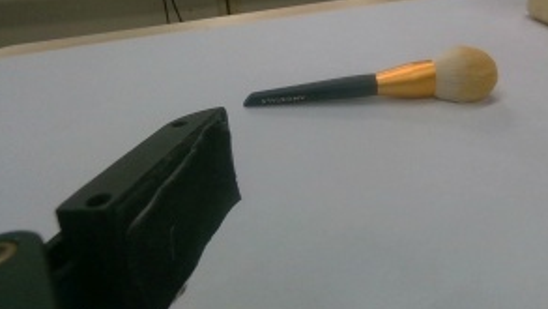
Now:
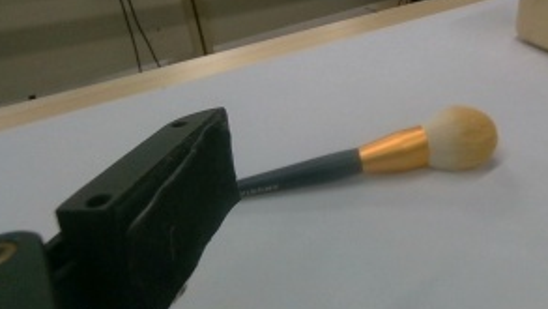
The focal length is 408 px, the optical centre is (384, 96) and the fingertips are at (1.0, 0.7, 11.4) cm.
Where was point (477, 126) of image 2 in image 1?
[481, 62]
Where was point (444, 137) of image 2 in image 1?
[450, 68]
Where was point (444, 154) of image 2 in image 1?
[448, 84]
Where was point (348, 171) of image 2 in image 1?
[365, 91]
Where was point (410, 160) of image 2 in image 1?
[419, 88]
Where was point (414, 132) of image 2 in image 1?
[424, 64]
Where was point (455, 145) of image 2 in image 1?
[459, 76]
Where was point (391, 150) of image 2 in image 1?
[403, 78]
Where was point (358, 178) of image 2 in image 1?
[373, 98]
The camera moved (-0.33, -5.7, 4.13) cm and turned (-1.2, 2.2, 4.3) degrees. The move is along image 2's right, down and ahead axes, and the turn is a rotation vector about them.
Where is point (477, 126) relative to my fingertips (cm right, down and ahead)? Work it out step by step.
Same point in image 1: (481, 62)
Lens distortion: small
Corrected for the turn = (481, 62) rotated by (1.2, -2.2, -4.3) degrees = (462, 47)
Disparity in y = 47 - 126 = -79 px
Pixels from centre = 47 - 96 = -49 px
Depth = (focal length · move down - pixels from centre · move ahead) / disparity = (408 · (-5.7) - (-49) · 4.13) / (-79) = (-2325.6 - (-202.37)) / (-79) = -2123.23 / (-79) = 26.9 cm
Right of the camera = (x - centre x) · depth / focal length = (477 - 384) · 26.9 / 408 = 6.1 cm
Down from the camera = (y - centre y) · depth / focal length = (126 - 96) · 26.9 / 408 = 2.0 cm
Offset = (right, down, depth) - fingertips = (6.1, 2.0, 26.9) - (1.0, 0.7, 11.4) = (5.1, 1.3, 15.5) cm
Between the fingers? no
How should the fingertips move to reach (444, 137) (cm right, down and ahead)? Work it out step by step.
Same point in image 1: (450, 68)
Lens distortion: small
Corrected for the turn = (450, 68) rotated by (1.2, -2.2, -4.3) degrees = (432, 55)
Disparity in y = 55 - 137 = -82 px
Pixels from centre = 55 - 96 = -41 px
Depth = (focal length · move down - pixels from centre · move ahead) / disparity = (408 · (-5.7) - (-41) · 4.13) / (-82) = (-2325.6 - (-169.33)) / (-82) = -2156.27 / (-82) = 26.3 cm
Right of the camera = (x - centre x) · depth / focal length = (444 - 384) · 26.3 / 408 = 3.9 cm
Down from the camera = (y - centre y) · depth / focal length = (137 - 96) · 26.3 / 408 = 2.6 cm
Offset = (right, down, depth) - fingertips = (3.9, 2.6, 26.3) - (1.0, 0.7, 11.4) = (2.9, 1.9, 14.9) cm
Between the fingers? no
